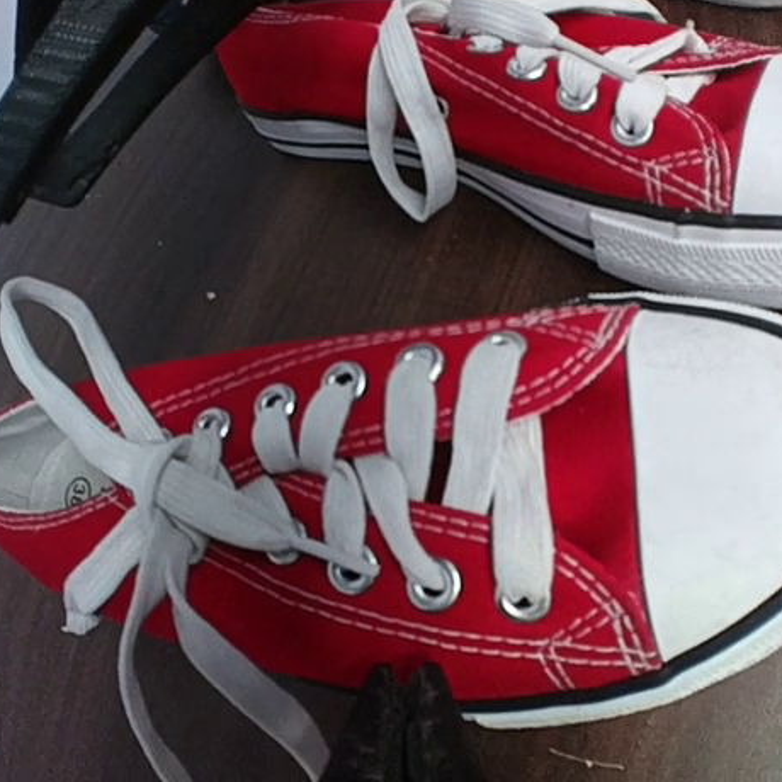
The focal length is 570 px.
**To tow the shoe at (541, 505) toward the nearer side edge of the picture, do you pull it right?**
yes

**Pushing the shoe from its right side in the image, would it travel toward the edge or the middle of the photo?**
the middle

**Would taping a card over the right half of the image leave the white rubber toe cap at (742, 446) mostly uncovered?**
no

